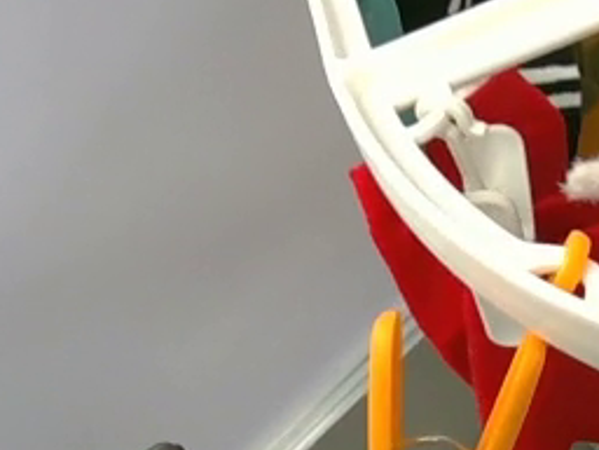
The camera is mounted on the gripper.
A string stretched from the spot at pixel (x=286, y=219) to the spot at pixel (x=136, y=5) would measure 20.0 centimetres.
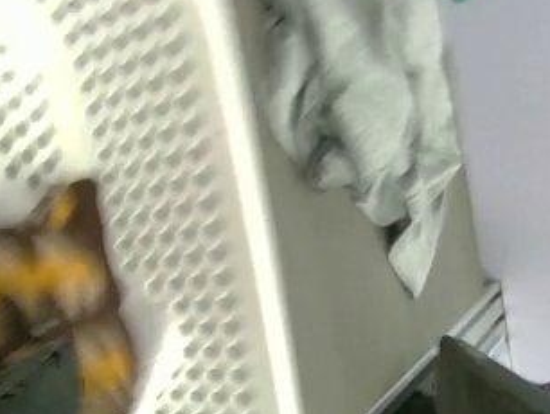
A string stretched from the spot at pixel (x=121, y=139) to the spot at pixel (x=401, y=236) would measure 35.4 centimetres.
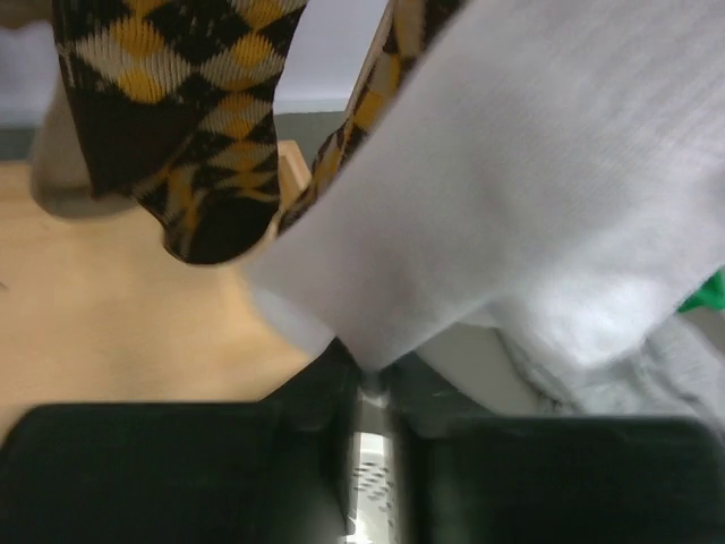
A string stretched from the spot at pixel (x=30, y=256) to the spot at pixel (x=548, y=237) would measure 37.6 centimetres.
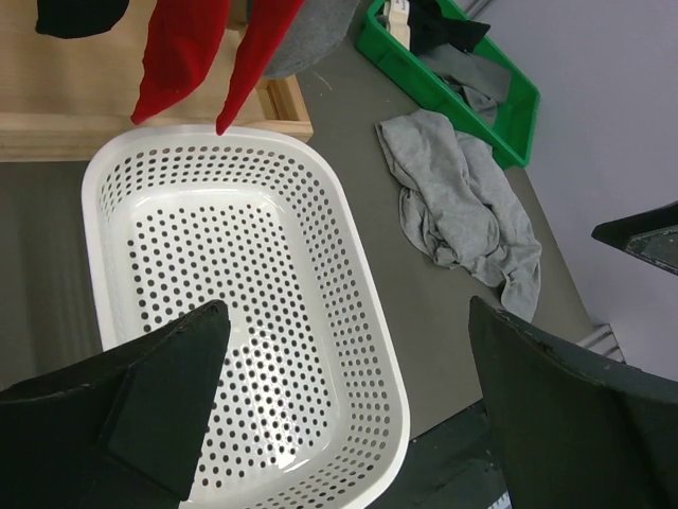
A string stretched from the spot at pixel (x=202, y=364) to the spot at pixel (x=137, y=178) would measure 32.1 centimetres.
